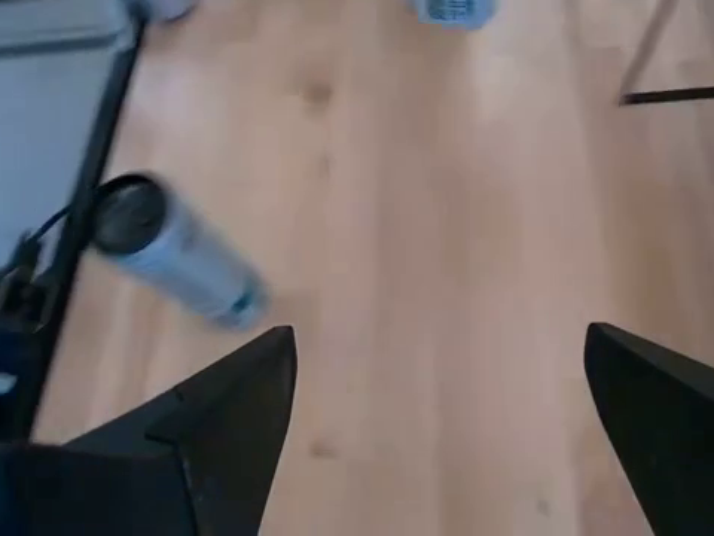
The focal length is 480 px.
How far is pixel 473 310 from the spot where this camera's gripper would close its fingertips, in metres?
0.28

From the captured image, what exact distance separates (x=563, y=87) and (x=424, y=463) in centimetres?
35.9

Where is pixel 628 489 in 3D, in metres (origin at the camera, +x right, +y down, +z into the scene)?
(0.185, 0.150, 0.315)

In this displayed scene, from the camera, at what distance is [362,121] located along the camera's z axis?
0.47 metres

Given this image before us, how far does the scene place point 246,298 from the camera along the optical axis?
15.05 inches

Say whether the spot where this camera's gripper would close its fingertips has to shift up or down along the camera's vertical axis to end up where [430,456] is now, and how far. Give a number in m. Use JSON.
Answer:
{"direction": "down", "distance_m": 0.118}

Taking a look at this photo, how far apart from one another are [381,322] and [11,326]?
0.30m

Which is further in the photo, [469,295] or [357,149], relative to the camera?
[357,149]

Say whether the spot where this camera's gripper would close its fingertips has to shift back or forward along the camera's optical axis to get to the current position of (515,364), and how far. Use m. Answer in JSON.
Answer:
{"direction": "forward", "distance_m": 0.253}

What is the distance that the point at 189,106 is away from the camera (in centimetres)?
52.8

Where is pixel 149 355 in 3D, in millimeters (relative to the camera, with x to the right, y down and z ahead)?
(-175, 74, 425)

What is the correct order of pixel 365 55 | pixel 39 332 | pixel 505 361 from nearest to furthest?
pixel 505 361 → pixel 39 332 → pixel 365 55

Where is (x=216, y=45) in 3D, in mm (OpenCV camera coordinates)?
(-157, -251, 557)

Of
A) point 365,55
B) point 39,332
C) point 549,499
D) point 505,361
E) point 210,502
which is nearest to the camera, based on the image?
point 210,502

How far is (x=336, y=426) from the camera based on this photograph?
0.37 m

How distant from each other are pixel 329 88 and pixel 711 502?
0.49m

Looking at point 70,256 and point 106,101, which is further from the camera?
point 106,101

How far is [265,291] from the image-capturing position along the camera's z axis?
41.9 centimetres

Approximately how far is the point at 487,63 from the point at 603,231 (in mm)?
208

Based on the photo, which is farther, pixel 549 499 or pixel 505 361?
pixel 505 361

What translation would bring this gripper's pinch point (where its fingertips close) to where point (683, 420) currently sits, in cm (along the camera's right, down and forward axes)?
(3.3, 0.6, -3.6)

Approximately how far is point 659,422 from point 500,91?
436 millimetres

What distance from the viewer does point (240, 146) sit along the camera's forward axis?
49.3cm

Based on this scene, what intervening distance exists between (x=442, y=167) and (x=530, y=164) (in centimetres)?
7.8

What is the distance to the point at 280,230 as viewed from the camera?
44.6cm

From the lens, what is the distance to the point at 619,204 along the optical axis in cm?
39.1

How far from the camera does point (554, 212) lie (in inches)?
15.76
